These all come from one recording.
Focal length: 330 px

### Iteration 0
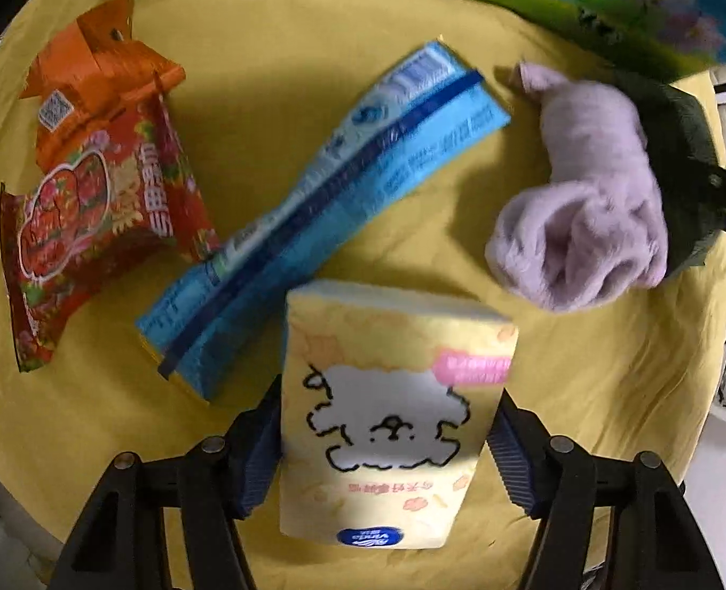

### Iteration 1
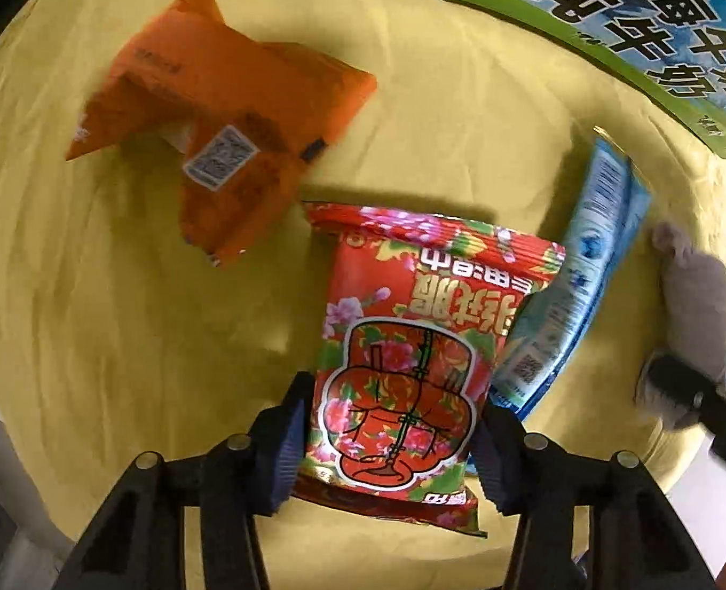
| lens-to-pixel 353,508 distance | 8.6 cm |
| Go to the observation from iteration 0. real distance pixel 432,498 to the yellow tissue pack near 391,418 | 3.6 cm |
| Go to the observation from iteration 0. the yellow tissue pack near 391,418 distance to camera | 8.6 cm |
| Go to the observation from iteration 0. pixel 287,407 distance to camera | 8.6 cm |
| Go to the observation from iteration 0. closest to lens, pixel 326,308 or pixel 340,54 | pixel 326,308 |
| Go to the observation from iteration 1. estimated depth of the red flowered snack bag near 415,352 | 8.6 cm |
